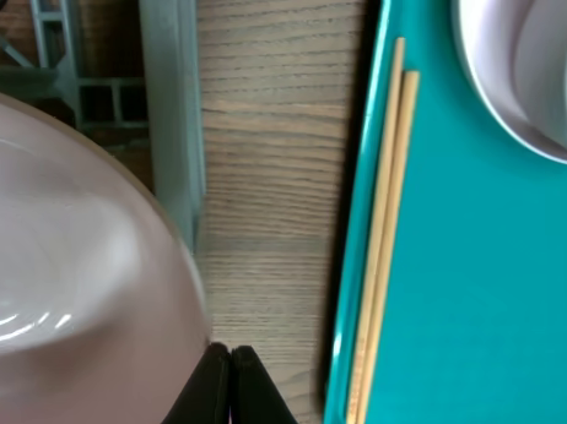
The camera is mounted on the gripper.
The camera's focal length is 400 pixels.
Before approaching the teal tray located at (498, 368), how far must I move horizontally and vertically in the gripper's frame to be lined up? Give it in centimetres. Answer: 18.4 cm to the right / 13.8 cm down
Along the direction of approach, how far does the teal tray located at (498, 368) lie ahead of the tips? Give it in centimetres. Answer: about 13.0 cm
